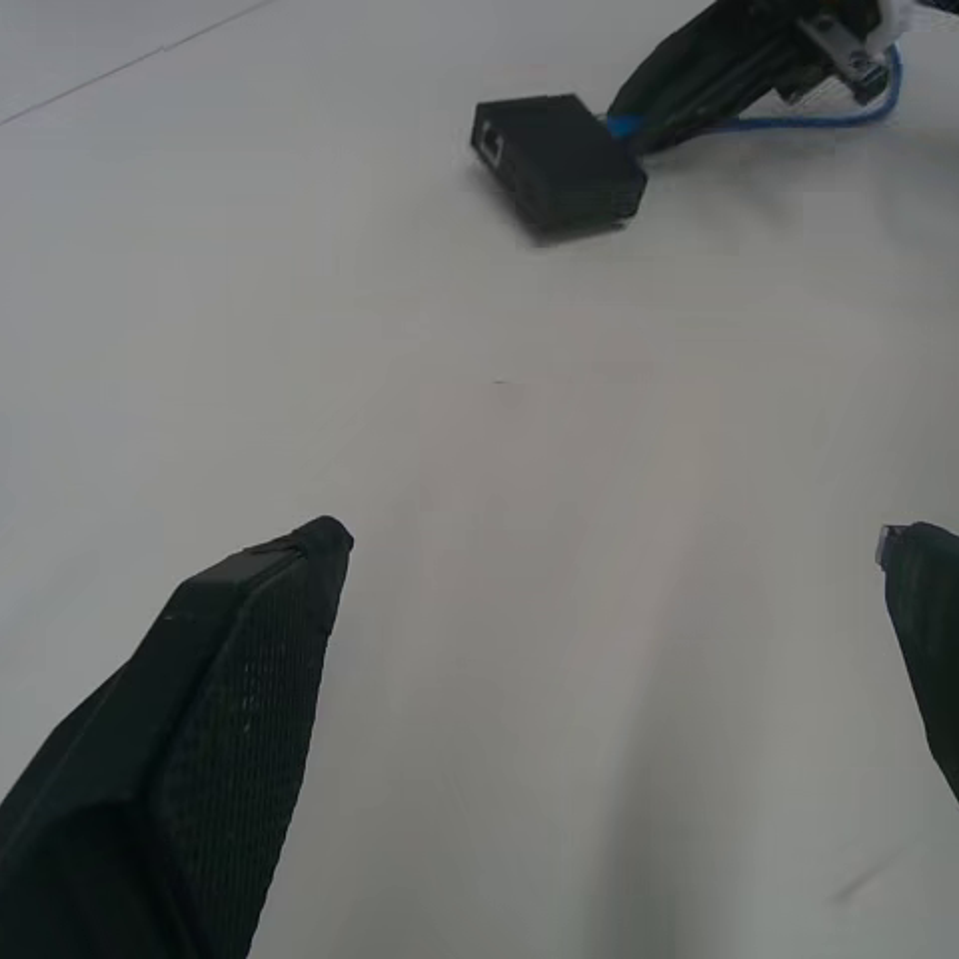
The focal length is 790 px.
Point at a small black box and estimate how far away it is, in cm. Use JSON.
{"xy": [572, 178], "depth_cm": 26.8}
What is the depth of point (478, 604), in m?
0.18
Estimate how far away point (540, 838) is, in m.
0.15
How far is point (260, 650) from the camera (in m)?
0.07
